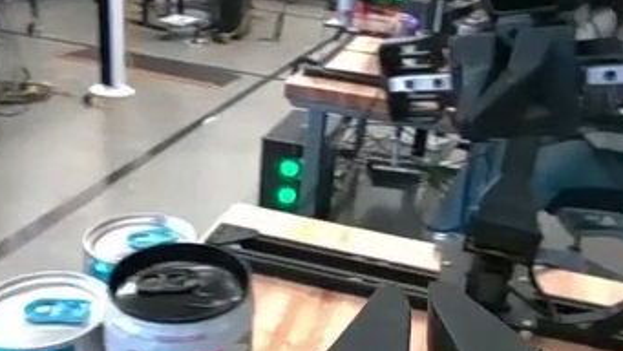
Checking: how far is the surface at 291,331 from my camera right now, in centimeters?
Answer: The camera is 68.4 centimeters from the surface at 291,331.
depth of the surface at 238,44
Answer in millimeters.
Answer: It's about 6220 millimeters away.
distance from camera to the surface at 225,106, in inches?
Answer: Roughly 175.3 inches.
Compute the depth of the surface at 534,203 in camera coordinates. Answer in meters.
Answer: 0.674 meters or so.
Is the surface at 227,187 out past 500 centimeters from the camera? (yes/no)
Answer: no
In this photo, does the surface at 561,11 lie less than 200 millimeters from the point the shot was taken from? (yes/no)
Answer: no
